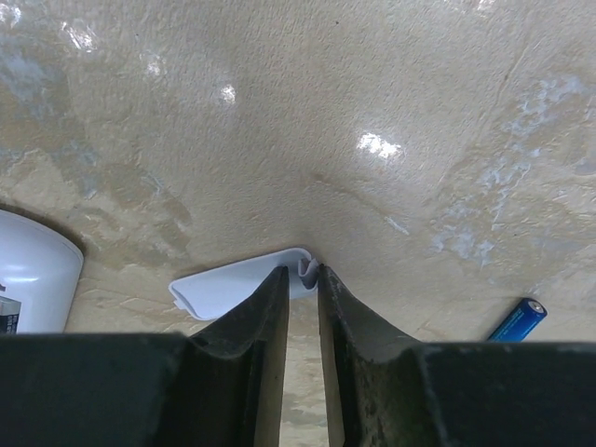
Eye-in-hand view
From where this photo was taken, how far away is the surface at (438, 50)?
~10.4 cm.
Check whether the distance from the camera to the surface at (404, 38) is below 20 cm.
Yes.
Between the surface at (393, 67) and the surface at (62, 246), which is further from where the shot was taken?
The surface at (62, 246).
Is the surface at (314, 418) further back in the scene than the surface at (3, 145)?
Yes.
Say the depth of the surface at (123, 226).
~13.7 cm.
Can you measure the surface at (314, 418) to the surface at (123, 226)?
~16.2 cm.
